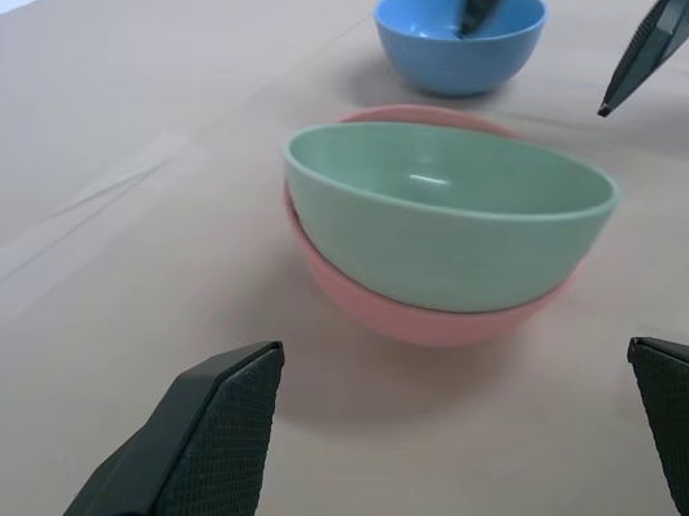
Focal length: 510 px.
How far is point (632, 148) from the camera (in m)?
0.336
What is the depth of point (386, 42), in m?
0.373
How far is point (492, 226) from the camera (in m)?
0.157
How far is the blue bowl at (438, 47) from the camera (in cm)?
37.1
